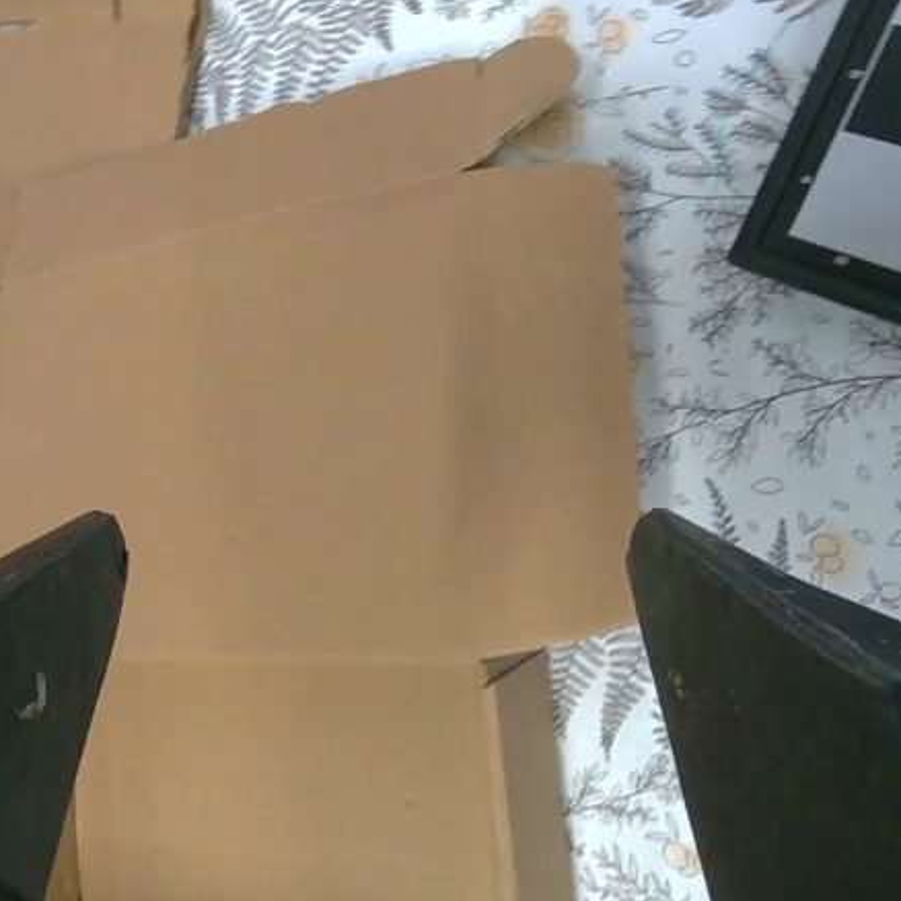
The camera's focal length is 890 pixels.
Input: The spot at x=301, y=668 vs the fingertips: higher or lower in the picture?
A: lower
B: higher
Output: A
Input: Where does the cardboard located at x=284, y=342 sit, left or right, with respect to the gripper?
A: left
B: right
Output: A
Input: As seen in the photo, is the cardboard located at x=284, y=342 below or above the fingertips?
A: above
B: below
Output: A
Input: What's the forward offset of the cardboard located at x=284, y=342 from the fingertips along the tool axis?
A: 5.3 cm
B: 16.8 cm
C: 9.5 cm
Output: B
